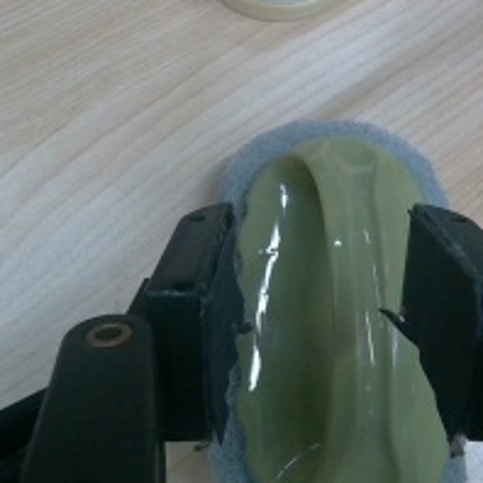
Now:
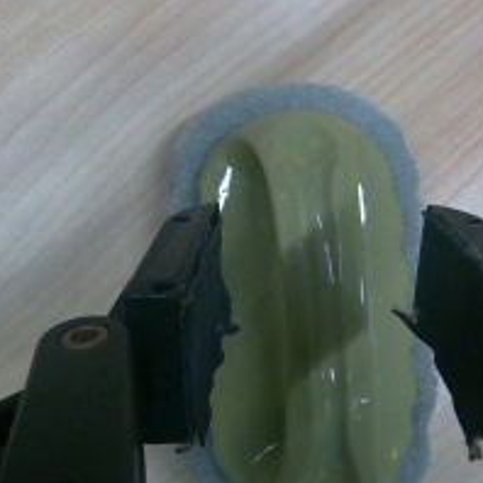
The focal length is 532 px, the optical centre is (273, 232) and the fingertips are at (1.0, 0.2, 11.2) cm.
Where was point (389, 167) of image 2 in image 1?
[423, 190]
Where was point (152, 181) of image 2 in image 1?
[199, 206]
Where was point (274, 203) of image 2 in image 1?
[325, 216]
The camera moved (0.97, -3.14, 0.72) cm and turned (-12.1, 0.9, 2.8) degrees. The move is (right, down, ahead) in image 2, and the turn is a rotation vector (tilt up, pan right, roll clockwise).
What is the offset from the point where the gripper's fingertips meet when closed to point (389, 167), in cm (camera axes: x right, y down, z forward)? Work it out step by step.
Same point in image 1: (423, 190)
Lens distortion: small
Corrected for the turn = (423, 190) rotated by (12.1, -0.9, -2.8) degrees = (415, 66)
Shift in y = 66 - 167 = -101 px
Pixels from centre = 66 - 232 = -166 px
Depth = (focal length * move down - pixels from centre * move ahead) / shift = (532 * (-3.14) - (-166) * 0.72) / (-101) = (-1670.48 - (-119.52)) / (-101) = -1550.96 / (-101) = 15.4 cm
Right of the camera = (x - centre x) * depth / focal length = (389 - 273) * 15.4 / 532 = 3.4 cm
Down from the camera = (y - centre y) * depth / focal length = (167 - 232) * 15.4 / 532 = -1.9 cm
From the fingertips = (right, down, depth) - fingertips = (3.4, -1.9, 15.4) - (1.0, 0.2, 11.2) = (2.4, -2.1, 4.2) cm
Between the fingers? no
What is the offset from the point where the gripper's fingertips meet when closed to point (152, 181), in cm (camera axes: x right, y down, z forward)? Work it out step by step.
Same point in image 1: (199, 206)
Lens distortion: small
Corrected for the turn = (199, 206) rotated by (12.1, -0.9, -2.8) degrees = (184, 94)
Shift in y = 94 - 181 = -87 px
Pixels from centre = 94 - 232 = -138 px
Depth = (focal length * move down - pixels from centre * move ahead) / shift = (532 * (-3.14) - (-138) * 0.72) / (-87) = (-1670.48 - (-99.36)) / (-87) = -1571.12 / (-87) = 18.1 cm
Right of the camera = (x - centre x) * depth / focal length = (152 - 273) * 18.1 / 532 = -4.1 cm
Down from the camera = (y - centre y) * depth / focal length = (181 - 232) * 18.1 / 532 = -1.7 cm
From the fingertips = (right, down, depth) - fingertips = (-4.1, -1.7, 18.1) - (1.0, 0.2, 11.2) = (-5.1, -1.9, 6.9) cm
Between the fingers? no
